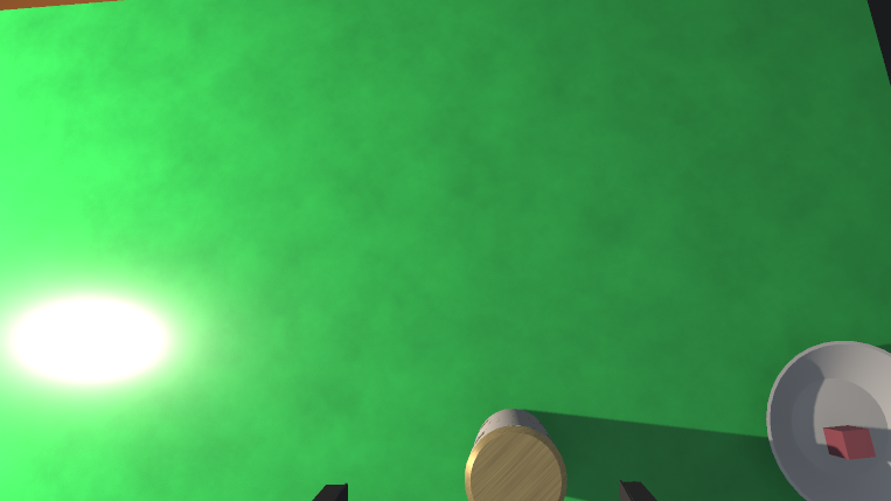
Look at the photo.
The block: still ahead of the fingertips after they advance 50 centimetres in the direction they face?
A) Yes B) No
B

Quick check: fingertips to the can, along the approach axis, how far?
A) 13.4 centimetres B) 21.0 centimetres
A

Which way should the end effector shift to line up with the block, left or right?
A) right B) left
A

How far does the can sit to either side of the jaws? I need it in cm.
2.0 centimetres to the right.

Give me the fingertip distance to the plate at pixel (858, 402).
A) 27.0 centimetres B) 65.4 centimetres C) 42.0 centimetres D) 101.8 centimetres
C

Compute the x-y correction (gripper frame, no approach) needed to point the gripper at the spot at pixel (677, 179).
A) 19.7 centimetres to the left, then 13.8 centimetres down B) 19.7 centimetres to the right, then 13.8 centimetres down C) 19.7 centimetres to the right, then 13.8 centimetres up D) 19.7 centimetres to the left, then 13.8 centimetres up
C

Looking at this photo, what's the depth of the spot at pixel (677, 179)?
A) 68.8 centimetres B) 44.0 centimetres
B

